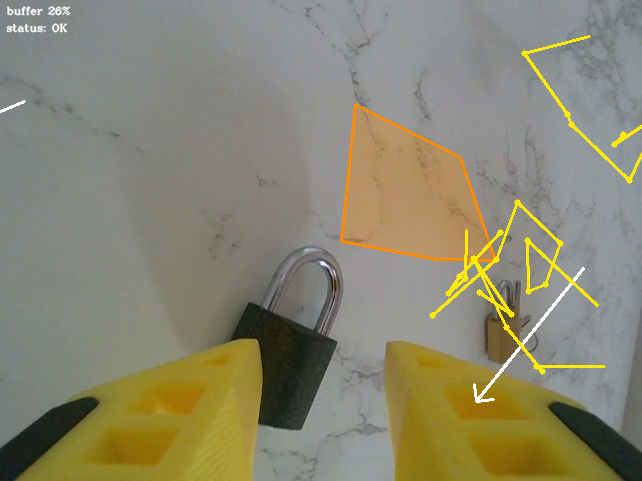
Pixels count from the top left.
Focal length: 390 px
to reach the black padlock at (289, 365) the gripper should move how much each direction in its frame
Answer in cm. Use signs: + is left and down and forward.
0.9, 0.9, 0.7
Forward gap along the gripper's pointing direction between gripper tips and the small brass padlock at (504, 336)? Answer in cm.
8.8
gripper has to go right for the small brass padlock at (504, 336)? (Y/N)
Y
